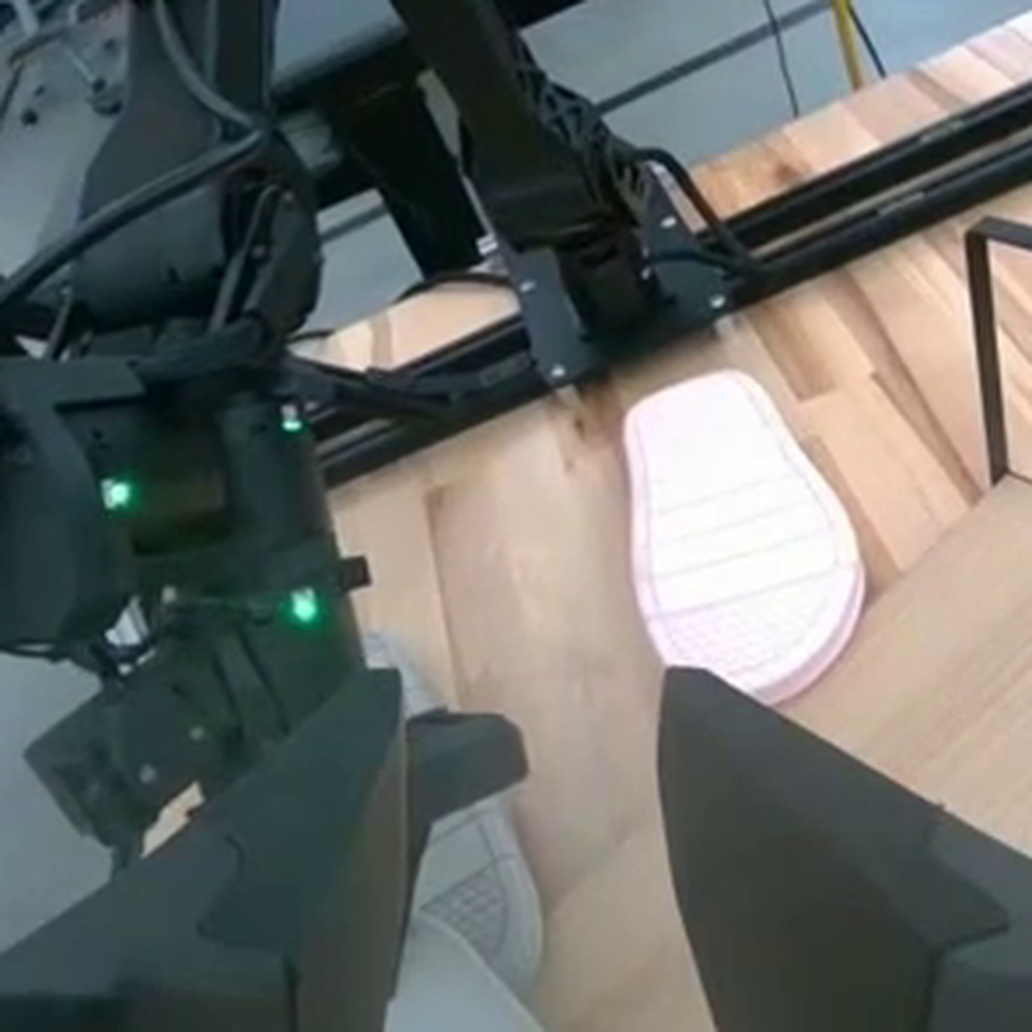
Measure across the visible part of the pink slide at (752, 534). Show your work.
True size ≈ 10.0 cm
Edges: (633, 575), (842, 505)
Size in the image = sqrt((842 - 633)^2 + (575 - 505)^2) = 220 px
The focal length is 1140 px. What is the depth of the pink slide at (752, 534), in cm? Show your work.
Distance = focal length * true size / size in the image = 1140 * 10.0 / 220 = 51.8 cm
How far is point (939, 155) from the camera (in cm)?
74.0
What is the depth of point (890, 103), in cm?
81.0
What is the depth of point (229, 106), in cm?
36.7
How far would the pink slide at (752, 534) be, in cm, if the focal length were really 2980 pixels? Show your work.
Distance = focal length * true size / size in the image = 2980 * 10.0 / 220 = 135.5 cm
